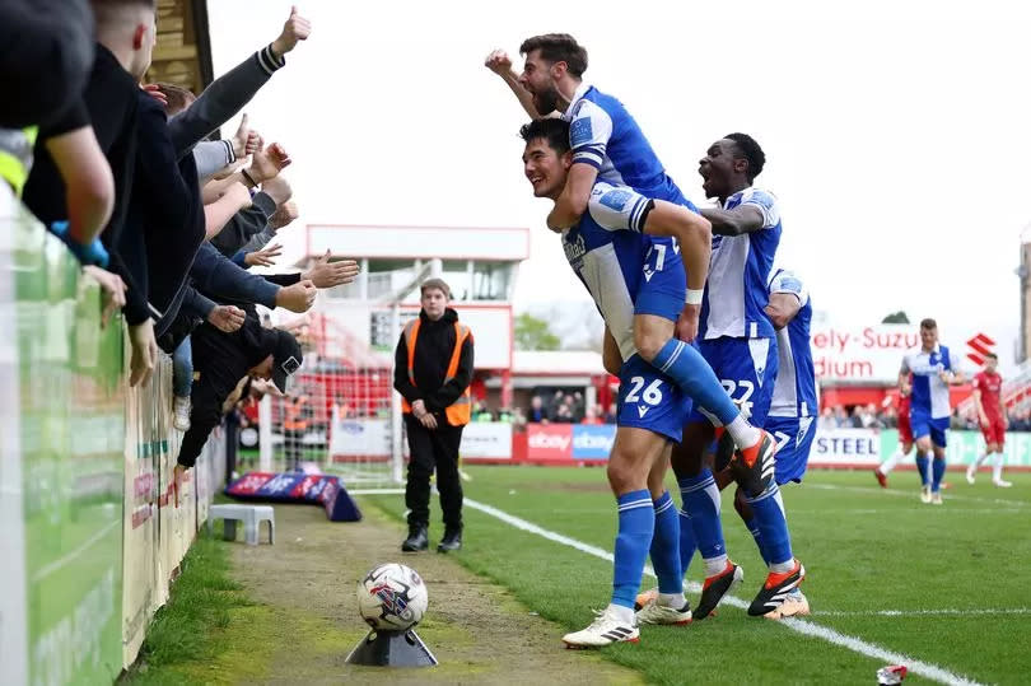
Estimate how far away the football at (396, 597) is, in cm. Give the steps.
Opposite edges: (356, 597), (428, 597)
Physical span ≈ 26.7 cm
Apparent span = 428 - 356 = 72 px
Focal length ≈ 1320 px
Distance from the camera = focal length · physical span / apparent span = 1320 · 26.7 / 72 = 489.5 cm
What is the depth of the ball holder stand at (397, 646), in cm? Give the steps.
Opposite edges: (345, 660), (437, 659)
Physical span ≈ 33.5 cm
Apparent span = √((437 - 345)² + (660 - 659)²) = 92 px
Distance from the camera = focal length · physical span / apparent span = 1320 · 33.5 / 92 = 480.7 cm
